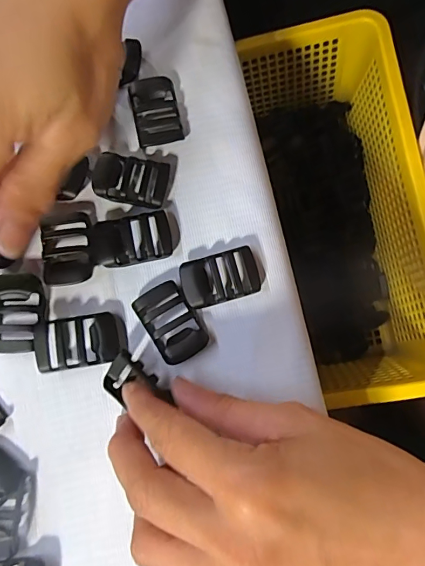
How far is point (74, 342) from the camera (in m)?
0.21
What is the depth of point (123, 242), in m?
0.22
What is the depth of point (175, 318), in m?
0.21
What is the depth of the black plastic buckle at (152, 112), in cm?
23.2
